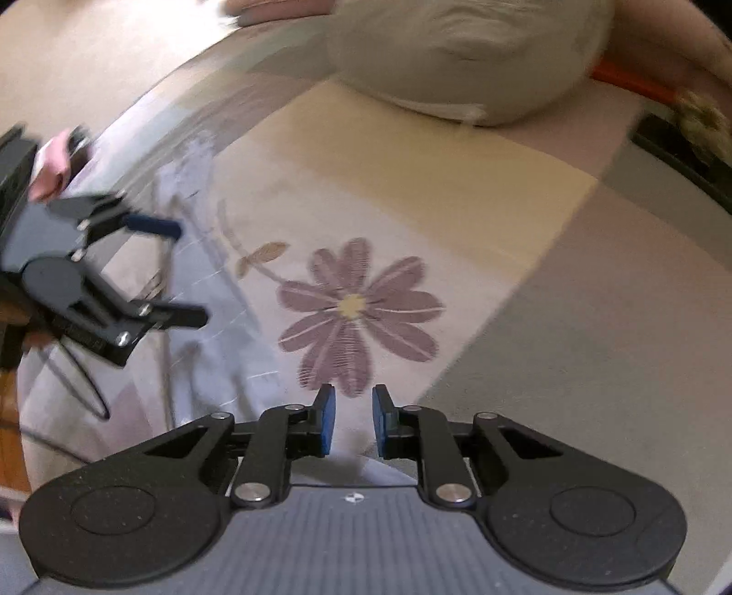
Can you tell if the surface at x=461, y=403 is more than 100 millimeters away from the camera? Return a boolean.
True
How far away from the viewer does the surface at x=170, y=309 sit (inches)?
7.3
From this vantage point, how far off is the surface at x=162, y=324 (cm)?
17.9
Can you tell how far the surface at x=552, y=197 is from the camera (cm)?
21.2
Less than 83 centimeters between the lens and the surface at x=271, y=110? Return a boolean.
True
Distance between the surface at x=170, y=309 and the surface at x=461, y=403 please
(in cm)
17.7
